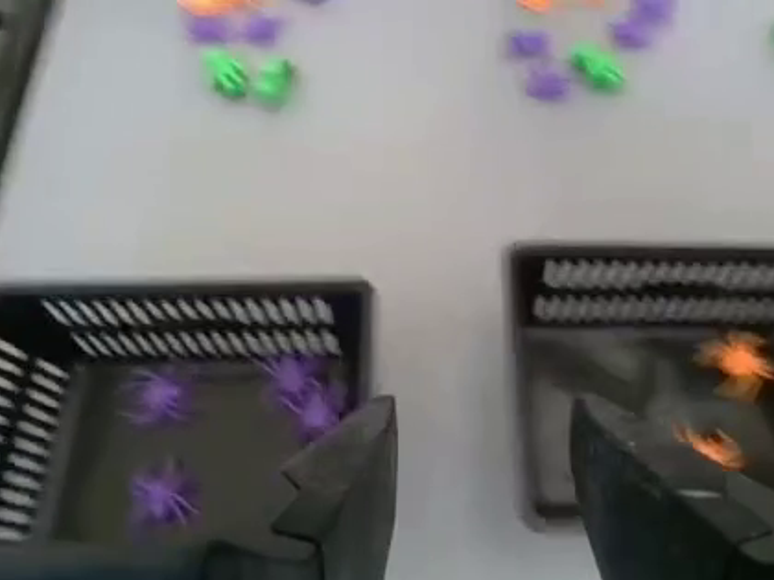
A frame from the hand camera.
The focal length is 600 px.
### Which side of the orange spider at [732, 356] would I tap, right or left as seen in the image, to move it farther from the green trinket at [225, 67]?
left

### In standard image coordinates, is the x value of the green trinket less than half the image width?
yes

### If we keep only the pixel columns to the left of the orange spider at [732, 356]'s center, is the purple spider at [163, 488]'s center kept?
yes

